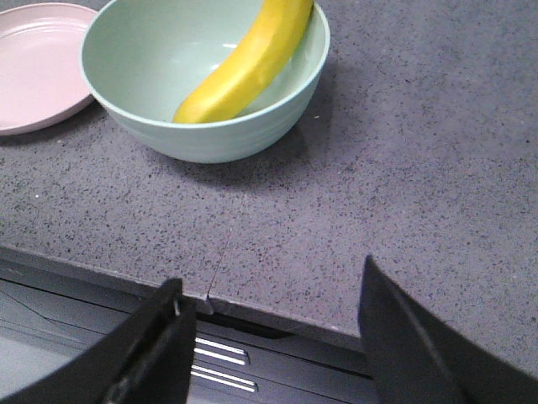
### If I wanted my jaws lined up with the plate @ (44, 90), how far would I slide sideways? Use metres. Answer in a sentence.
To line the gripper up with the plate @ (44, 90), it needs to move 0.235 m left.

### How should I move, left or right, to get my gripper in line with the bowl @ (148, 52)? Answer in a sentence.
To center on the bowl @ (148, 52), the arm must translate left.

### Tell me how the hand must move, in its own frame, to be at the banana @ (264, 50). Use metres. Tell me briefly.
You'd move 0.007 m left, 0.060 m up and 0.260 m forward.

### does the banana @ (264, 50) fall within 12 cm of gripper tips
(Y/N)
N

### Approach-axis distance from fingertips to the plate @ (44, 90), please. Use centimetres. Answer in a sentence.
Looking down the gripper's axis, the fingertips are behind the plate @ (44, 90) by 34.1 cm.

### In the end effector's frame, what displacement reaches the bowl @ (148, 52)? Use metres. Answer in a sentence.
Move the gripper 0.116 m left, 0.056 m up and 0.312 m forward.

